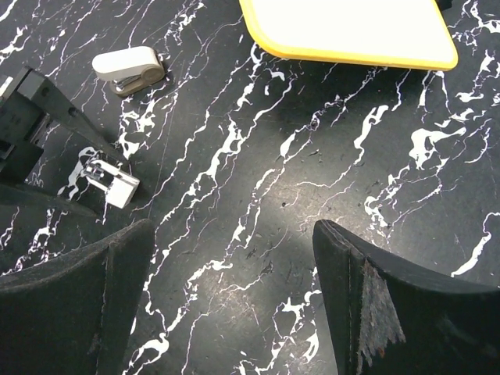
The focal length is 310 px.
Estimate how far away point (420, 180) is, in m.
0.29
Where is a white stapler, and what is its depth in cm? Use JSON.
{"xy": [130, 69], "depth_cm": 31.4}
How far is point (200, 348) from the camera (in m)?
0.30
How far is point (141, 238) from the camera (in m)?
0.13
